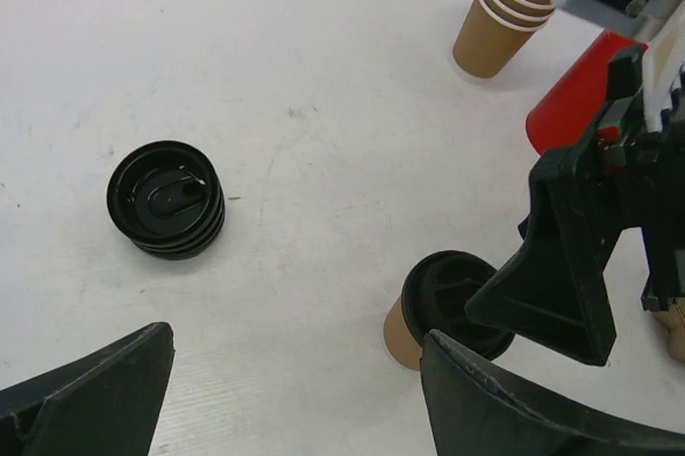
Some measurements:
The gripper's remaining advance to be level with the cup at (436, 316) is 10.3 centimeters.
